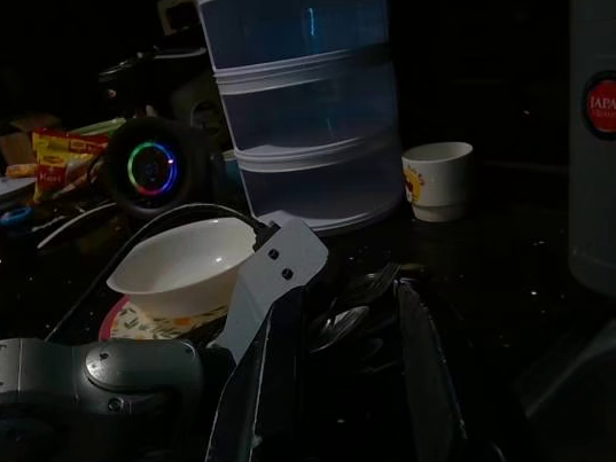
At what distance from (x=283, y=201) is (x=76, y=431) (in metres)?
0.409

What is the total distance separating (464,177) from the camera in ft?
1.765

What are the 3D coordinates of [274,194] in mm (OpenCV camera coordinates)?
(-43, -48, 594)

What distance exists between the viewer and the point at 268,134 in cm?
56.4

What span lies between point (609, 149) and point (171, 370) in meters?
0.328

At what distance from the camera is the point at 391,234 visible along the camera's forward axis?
562mm

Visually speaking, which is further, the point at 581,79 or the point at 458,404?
the point at 581,79

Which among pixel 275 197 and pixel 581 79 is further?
pixel 275 197

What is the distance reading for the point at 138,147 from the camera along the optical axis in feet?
2.035

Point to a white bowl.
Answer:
(187, 265)

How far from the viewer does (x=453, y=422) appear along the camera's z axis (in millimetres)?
65

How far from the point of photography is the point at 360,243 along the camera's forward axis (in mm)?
553

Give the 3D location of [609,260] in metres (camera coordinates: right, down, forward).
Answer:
(0.242, 0.024, 0.360)

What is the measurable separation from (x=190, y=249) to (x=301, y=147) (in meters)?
0.175

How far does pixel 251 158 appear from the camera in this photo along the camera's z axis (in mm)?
576

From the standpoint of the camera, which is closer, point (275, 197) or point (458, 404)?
point (458, 404)

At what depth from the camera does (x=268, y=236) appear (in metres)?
0.277

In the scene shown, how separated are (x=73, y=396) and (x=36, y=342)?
35 millimetres
